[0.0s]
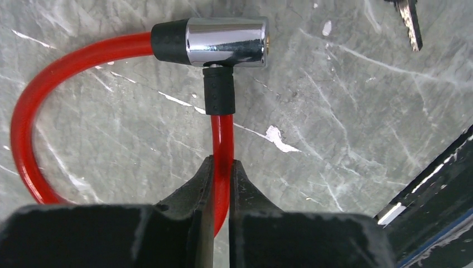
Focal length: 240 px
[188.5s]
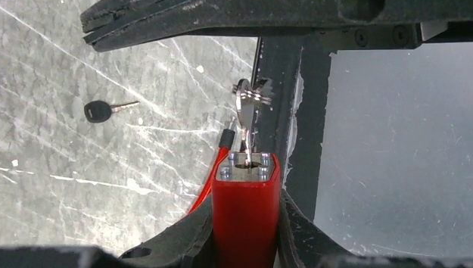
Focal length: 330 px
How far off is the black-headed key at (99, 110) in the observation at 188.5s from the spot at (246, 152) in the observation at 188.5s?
About 36.0 centimetres, straight-line.
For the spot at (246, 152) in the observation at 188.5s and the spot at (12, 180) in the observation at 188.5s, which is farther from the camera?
Probably the spot at (12, 180) in the observation at 188.5s.
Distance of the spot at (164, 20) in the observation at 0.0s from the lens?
Approximately 14.9 centimetres.
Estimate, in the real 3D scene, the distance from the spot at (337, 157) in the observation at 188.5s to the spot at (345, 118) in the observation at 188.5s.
Roughly 6.3 centimetres.
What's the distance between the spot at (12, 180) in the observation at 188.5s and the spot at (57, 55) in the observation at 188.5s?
Close to 15.4 centimetres.
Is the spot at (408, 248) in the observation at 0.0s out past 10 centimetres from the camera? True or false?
True
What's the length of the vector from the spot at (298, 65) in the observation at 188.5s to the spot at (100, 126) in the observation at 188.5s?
They're about 28.6 centimetres apart.
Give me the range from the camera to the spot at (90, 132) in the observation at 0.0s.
The camera is 19.0 centimetres from the spot at (90, 132) in the observation at 0.0s.
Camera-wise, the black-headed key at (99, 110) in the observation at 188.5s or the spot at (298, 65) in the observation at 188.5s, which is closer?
The closer one is the black-headed key at (99, 110) in the observation at 188.5s.
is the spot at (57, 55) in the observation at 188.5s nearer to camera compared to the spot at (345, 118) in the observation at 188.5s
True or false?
True
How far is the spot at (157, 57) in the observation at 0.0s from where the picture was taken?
The depth is 13.8 centimetres.
